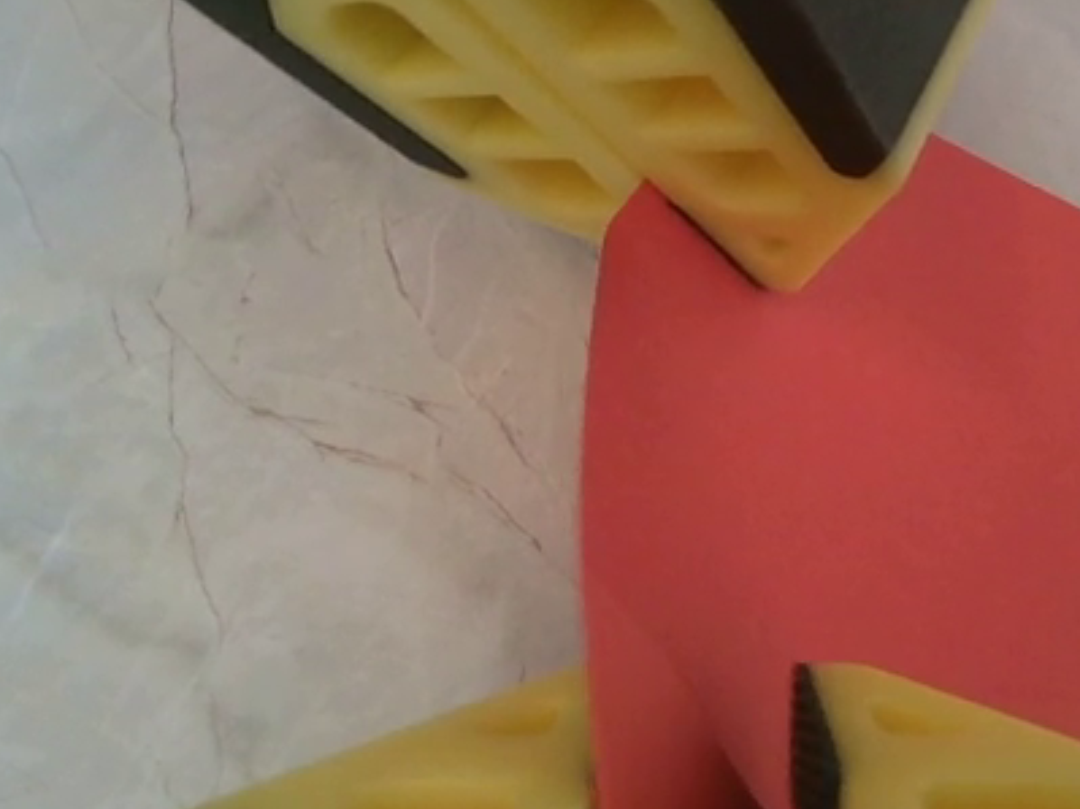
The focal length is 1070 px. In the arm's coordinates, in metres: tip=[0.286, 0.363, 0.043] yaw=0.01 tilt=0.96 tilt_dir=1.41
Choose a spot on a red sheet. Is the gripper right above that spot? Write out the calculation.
Red sheet: at (932, 450)
Spot straight below the gripper: (651, 754)
Offset right in the image ≈ 0.033 m
Offset up in the image ≈ 0.036 m
Image right, in the arm's axes = (cos(yaw), sin(yaw)) = (cos(0.01), sin(0.01)) = (1.000, 0.010)
Image up, in the arm's axes = (-sin(yaw), cos(yaw)) = (-0.010, 1.000)
Move = offset right × image right + offset up × image up = 0.033 × (1.000, 0.010) + 0.036 × (-0.010, 1.000) = (0.033, 0.036) m
New position = tip + move = (0.286, 0.363) + (0.033, 0.036) = (0.319, 0.399) m
Distance to move = √(0.033² + 0.036²) = 0.049 m
Lined up (within 0.02 m)? 0.049 ≥ 0.02, so no
